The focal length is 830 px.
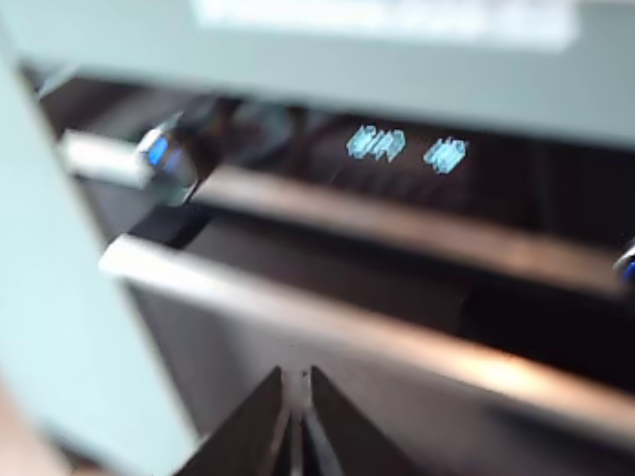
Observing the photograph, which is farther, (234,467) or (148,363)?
(148,363)

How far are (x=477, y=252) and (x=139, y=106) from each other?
28.8cm

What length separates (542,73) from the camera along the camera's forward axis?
0.450m

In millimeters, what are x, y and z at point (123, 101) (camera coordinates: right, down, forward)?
(-156, -110, 658)

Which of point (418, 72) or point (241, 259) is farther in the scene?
point (241, 259)

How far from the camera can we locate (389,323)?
2.107ft

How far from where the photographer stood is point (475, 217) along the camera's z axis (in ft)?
1.802

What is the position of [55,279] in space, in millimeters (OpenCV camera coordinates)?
(-285, 46, 895)

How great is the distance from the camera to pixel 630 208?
0.482 m

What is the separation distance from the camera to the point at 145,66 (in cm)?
60.1

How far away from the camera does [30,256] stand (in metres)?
0.891

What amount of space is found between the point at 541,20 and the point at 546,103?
0.160 ft

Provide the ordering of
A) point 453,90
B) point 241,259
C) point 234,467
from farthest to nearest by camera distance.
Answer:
1. point 241,259
2. point 453,90
3. point 234,467

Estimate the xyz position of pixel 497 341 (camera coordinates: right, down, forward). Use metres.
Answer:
(0.130, 0.075, 0.611)

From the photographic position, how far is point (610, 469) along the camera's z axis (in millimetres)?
595

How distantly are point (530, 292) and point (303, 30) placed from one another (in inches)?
9.07

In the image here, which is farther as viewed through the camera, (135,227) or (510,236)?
(135,227)

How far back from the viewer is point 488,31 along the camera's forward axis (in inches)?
17.71

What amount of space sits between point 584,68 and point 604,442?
0.276 meters

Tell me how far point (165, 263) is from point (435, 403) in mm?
273

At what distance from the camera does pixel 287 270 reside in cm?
69.3

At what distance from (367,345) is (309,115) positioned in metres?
0.192

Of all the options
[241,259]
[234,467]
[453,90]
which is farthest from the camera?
[241,259]
